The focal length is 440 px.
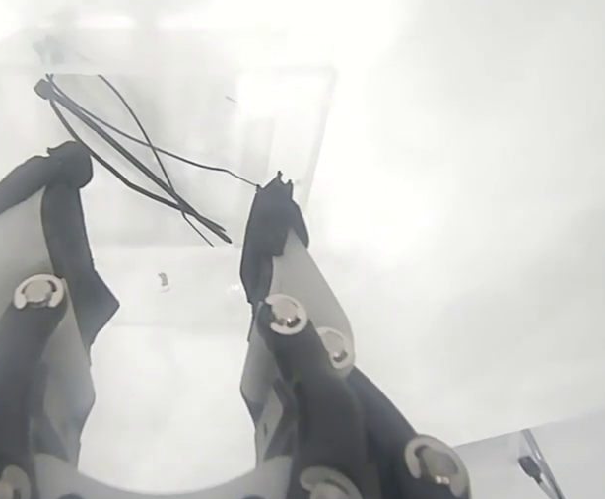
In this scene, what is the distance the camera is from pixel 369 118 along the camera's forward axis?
172 mm

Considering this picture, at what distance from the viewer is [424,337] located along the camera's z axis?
0.257m

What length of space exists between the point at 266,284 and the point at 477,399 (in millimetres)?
231

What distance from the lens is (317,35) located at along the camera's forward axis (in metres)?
0.148

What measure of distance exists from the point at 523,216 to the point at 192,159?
0.141 meters

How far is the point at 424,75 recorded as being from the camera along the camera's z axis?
0.548 ft

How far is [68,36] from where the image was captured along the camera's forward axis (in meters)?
0.124

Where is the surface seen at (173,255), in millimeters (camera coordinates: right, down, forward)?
(-57, 3, 188)

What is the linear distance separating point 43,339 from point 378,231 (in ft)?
0.514

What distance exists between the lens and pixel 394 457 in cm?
8.2

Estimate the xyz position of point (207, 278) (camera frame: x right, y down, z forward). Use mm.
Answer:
(-44, 13, 201)

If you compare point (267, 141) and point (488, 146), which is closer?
point (267, 141)

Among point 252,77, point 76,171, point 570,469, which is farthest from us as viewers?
point 570,469

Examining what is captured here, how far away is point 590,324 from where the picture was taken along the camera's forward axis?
0.902 ft

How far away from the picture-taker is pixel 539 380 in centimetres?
29.8

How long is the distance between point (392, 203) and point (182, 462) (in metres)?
0.216

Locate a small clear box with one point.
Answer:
[296, 103]
